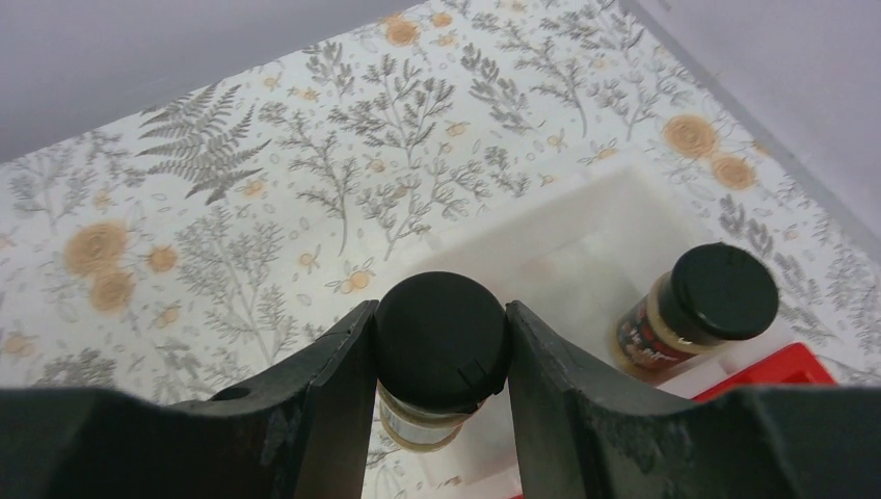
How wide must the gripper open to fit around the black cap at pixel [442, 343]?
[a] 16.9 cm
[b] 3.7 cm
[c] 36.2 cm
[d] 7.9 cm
b

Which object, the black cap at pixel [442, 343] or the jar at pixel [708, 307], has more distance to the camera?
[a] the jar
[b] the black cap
a

